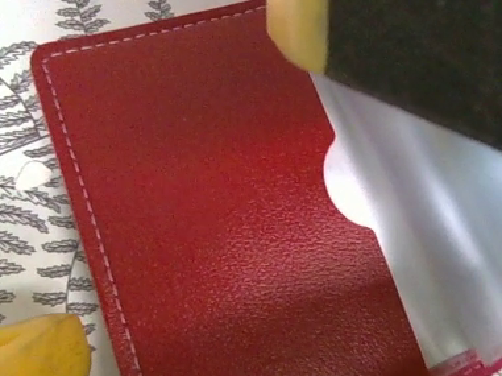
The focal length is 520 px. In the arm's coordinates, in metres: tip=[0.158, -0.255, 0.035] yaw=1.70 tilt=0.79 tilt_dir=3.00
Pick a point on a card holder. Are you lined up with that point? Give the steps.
Card holder: pixel (232, 224)
Where the gripper would land, going straight down: (318, 330)
Error right in the picture ~ -0.019 m
Error up in the picture ~ 0.022 m
Picture right, in the arm's axes = (cos(yaw), sin(yaw)) = (cos(1.70), sin(1.70)) = (-0.129, 0.992)
Picture up, in the arm's axes = (-sin(yaw), cos(yaw)) = (-0.992, -0.129)
Move = error right * picture right + error up * picture up = -0.019 * (-0.129, 0.992) + 0.022 * (-0.992, -0.129) = (-0.019, -0.022) m
Goal = tip + move = (0.158, -0.255) + (-0.019, -0.022) = (0.139, -0.277) m
Length of the move = sqrt((-0.019)**2 + (-0.022)**2) = 0.029 m
Lined up (within 0.02 m)? 0.029 >= 0.02, so no
